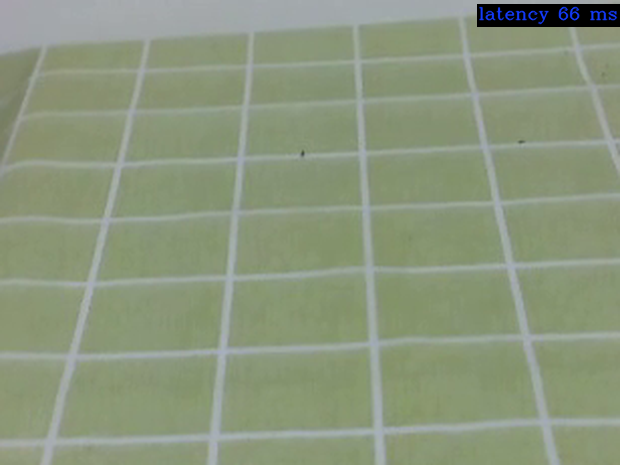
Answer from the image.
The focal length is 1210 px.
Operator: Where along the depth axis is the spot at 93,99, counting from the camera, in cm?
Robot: 46.0 centimeters
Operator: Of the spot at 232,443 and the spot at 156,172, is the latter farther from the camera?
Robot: yes
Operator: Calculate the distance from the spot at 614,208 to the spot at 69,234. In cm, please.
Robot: 17.5 centimeters
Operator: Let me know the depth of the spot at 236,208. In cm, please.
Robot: 40.2 centimeters
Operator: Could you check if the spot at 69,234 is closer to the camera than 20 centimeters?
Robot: no
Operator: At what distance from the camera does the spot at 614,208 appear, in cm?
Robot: 39.1 centimeters
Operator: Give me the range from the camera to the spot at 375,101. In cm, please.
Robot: 45.0 centimeters
